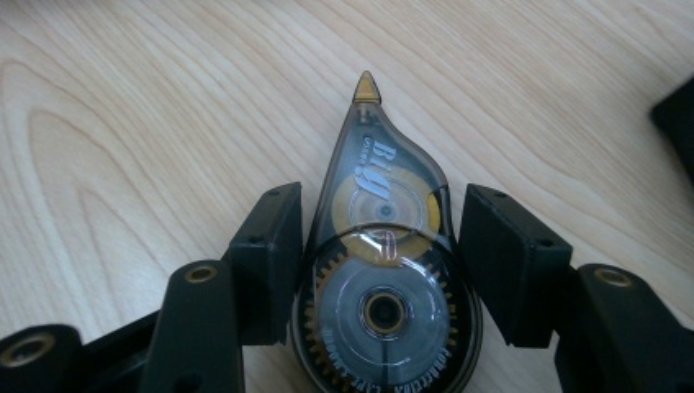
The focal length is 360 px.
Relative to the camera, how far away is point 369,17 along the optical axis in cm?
15.0

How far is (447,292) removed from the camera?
3.09 inches

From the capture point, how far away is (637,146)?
13.0 cm

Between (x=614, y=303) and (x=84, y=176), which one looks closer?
(x=614, y=303)

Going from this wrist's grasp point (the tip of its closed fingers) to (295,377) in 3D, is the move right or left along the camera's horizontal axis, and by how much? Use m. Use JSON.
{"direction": "left", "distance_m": 0.022}

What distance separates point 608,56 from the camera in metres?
0.147

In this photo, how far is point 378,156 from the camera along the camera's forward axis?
0.094 m

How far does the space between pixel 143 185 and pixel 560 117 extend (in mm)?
150

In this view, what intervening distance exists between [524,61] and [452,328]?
0.389ft

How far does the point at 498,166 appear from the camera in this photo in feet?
0.406

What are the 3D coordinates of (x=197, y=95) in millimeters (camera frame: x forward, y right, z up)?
(130, -55, 37)

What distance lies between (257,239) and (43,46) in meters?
0.139

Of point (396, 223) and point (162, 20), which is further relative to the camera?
point (162, 20)

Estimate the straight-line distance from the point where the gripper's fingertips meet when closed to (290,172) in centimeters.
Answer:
3.2

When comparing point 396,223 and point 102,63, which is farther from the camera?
point 102,63

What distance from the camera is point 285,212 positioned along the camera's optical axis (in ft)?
0.257

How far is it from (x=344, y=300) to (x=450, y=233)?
0.032 metres

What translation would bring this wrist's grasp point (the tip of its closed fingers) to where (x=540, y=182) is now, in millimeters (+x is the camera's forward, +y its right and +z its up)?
(9, 58, 11)

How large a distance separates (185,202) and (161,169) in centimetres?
1.5

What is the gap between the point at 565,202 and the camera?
0.119 meters

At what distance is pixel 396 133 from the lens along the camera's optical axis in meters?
0.098

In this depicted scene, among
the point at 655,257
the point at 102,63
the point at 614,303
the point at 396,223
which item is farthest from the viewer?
the point at 102,63

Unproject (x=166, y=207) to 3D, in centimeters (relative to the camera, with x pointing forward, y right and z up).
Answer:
(11.2, -5.7, -0.4)

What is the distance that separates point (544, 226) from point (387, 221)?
3.3 centimetres

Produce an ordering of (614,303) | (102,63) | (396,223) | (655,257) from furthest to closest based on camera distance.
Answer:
(102,63) > (655,257) > (396,223) > (614,303)

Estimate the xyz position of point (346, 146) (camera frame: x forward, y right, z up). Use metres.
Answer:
(0.095, 0.000, 0.013)

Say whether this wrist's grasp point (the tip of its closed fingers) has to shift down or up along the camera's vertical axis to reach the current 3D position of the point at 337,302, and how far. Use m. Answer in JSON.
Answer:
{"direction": "down", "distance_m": 0.017}
